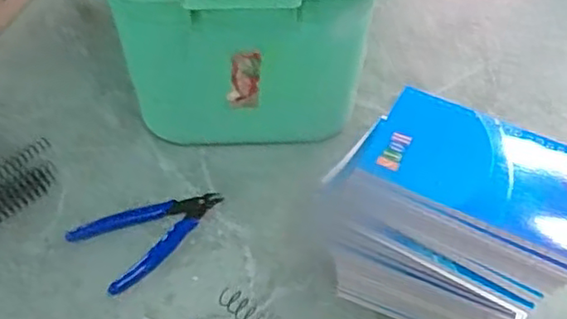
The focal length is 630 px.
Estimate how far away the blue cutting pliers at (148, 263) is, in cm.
53.4
